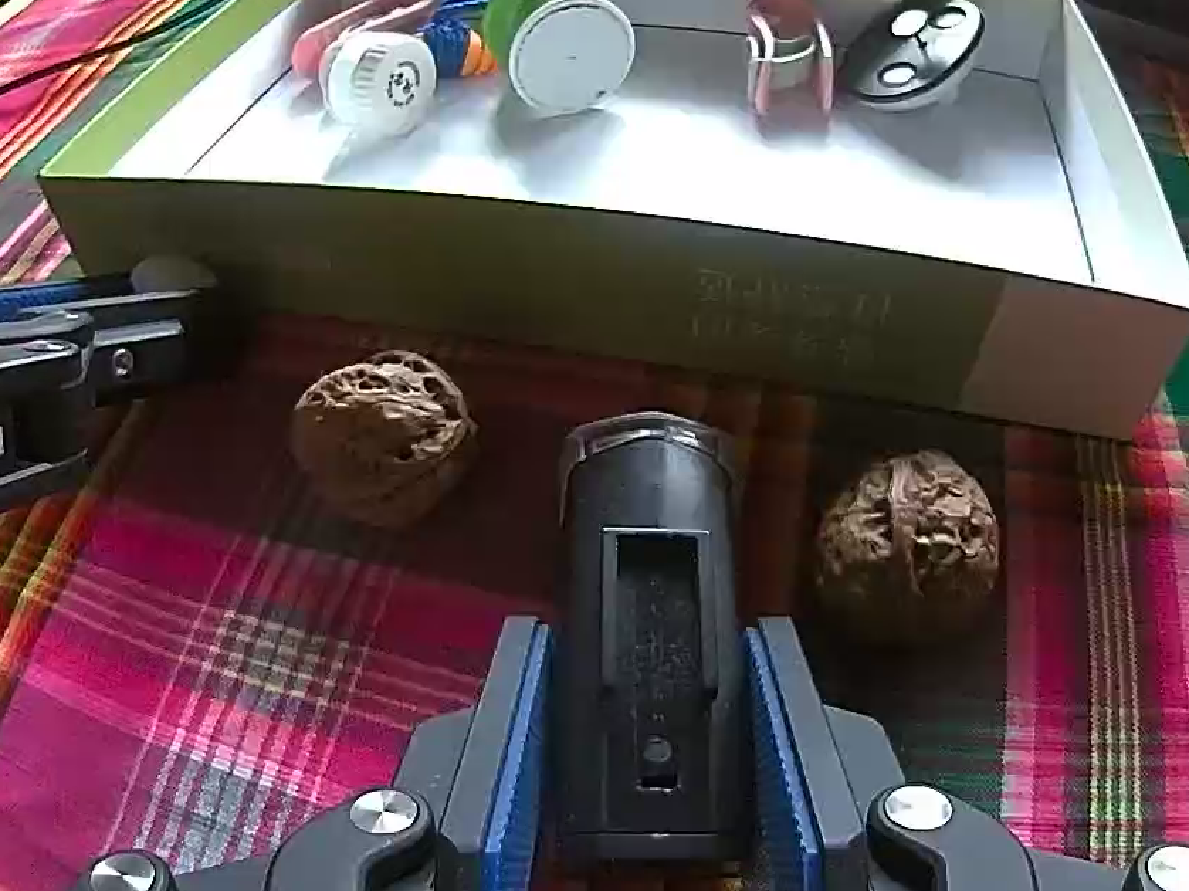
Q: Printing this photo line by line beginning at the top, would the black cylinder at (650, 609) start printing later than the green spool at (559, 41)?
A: yes
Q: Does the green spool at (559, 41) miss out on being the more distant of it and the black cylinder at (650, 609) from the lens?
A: no
